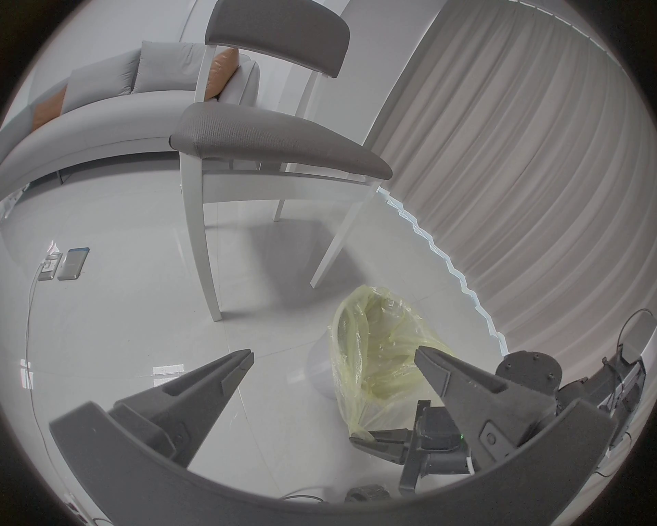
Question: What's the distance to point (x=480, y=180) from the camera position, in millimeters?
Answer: Approximately 988 millimeters.

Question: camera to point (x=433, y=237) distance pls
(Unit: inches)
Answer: Approximately 54.0 inches.

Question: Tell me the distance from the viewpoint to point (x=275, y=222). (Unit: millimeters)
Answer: Approximately 770 millimeters.

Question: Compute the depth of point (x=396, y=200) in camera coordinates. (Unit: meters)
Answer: Approximately 1.624 meters.

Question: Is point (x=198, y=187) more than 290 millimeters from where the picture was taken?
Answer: No.

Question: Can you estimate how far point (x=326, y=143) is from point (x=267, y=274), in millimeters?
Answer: Approximately 454 millimeters.

